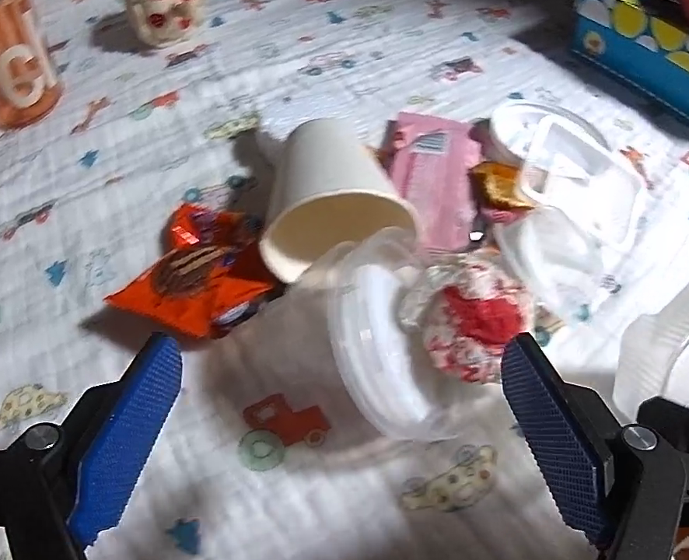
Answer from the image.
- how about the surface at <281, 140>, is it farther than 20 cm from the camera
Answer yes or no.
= Yes
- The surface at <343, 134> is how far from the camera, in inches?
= 10.2
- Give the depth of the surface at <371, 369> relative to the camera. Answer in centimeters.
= 18.1
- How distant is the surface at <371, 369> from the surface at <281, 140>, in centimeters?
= 17.2
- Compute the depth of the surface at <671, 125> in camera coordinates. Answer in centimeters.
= 35.0
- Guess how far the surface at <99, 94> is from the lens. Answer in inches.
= 14.7
